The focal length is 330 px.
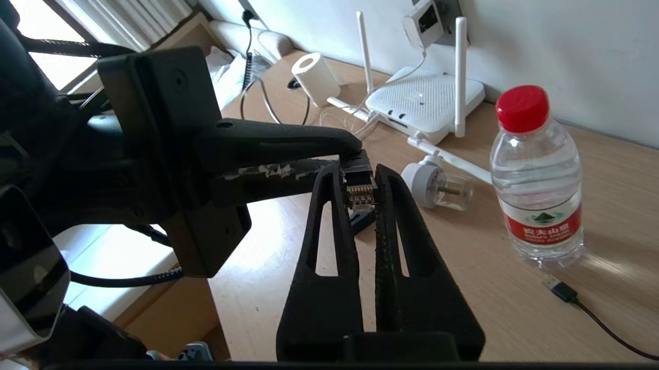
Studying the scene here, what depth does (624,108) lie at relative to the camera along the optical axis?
38.5 centimetres

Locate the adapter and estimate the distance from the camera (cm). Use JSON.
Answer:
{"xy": [424, 20], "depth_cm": 48.1}

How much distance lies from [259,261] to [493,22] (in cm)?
50.3

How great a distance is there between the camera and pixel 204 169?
0.16 metres

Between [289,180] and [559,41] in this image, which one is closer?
[289,180]

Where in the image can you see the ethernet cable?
(359,191)

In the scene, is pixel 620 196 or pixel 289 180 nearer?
pixel 289 180

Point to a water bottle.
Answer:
[538, 180]

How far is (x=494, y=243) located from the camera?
0.38 meters

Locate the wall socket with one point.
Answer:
(453, 7)

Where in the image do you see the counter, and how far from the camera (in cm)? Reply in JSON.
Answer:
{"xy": [463, 247], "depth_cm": 39.2}

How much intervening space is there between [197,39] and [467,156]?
2.20 metres

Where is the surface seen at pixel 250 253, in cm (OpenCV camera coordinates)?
(-14.0, 11.9, 58.3)

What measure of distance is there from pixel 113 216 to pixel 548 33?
48.4 cm

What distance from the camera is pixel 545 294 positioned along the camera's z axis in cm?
32.0

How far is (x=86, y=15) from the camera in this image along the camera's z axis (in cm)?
196.6

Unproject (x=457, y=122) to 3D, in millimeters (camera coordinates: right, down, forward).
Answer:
(186, -94, 484)

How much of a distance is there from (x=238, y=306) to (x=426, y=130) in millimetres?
404

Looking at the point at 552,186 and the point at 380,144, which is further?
the point at 380,144

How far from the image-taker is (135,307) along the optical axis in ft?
4.01

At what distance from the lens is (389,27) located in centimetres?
62.9

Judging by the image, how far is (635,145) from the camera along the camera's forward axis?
1.199ft

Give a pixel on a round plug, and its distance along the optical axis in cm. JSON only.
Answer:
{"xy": [438, 187], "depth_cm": 44.5}
